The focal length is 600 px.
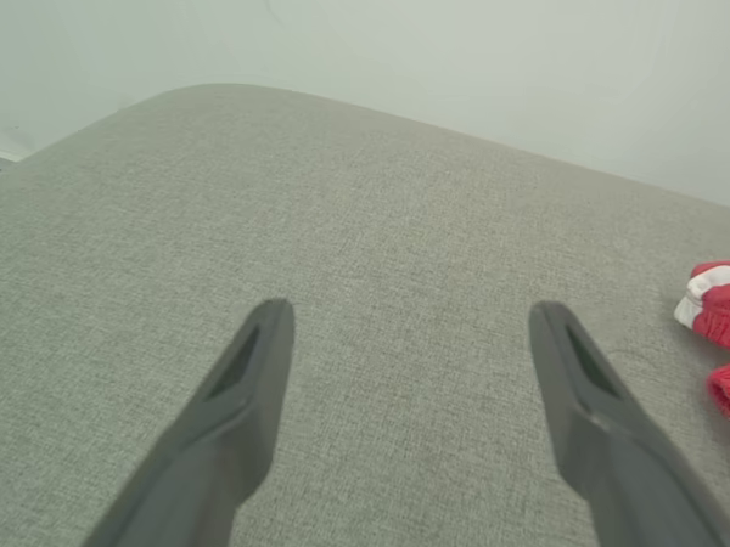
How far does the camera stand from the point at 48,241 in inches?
11.41

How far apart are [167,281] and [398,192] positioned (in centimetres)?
14.8

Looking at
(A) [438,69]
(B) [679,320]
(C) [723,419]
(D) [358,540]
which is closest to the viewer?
(D) [358,540]

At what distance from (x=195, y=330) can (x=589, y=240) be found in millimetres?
225

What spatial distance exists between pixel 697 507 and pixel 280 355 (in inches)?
2.51

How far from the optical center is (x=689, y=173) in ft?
2.017

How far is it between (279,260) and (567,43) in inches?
17.72

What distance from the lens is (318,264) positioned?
11.38 inches

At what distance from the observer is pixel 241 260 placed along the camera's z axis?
11.27 inches

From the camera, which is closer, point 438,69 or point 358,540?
point 358,540

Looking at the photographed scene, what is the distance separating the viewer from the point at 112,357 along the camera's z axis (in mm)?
234

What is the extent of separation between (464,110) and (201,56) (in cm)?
31.9

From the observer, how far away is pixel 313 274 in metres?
0.282

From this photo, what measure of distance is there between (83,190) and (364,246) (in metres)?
0.163

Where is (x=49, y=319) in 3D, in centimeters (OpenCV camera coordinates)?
(-13.2, 1.9, 24.8)

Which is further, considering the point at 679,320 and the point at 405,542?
the point at 679,320

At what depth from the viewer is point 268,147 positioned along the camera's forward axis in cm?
39.5

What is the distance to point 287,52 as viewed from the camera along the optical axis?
68.0 centimetres

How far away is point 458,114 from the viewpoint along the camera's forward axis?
0.658m

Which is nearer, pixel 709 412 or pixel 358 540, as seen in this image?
pixel 358 540

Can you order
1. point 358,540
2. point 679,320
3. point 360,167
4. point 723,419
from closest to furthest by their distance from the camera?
point 358,540, point 723,419, point 679,320, point 360,167

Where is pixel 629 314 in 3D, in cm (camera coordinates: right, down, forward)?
(13.0, 2.0, 28.1)

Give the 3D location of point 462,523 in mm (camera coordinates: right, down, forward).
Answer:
(33, 85, 192)
